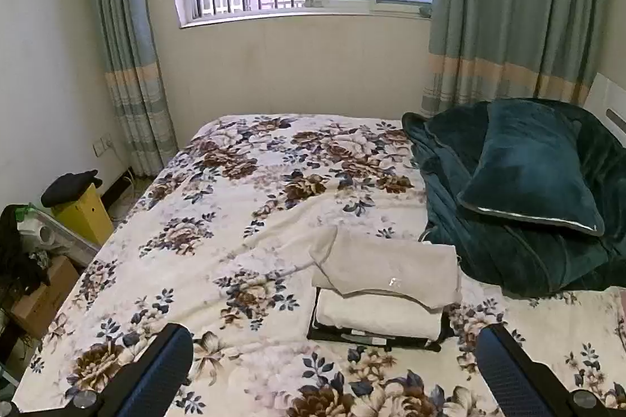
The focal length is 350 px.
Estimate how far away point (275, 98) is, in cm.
167.5
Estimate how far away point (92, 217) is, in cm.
140.0
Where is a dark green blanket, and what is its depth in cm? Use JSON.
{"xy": [531, 259], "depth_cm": 71.2}
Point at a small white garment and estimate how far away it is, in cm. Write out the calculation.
Location: (352, 262)
Edge pixels: (311, 255), (460, 281)
Span in pixels = sqrt((460 - 311)^2 + (281 - 255)^2) = 151 px
True span ≈ 29.7 cm
Distance = focal length * true span / span in pixels = 350 * 29.7 / 151 = 68.8 cm
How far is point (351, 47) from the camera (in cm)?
145.4
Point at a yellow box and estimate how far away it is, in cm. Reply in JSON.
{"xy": [84, 216], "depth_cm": 133.6}
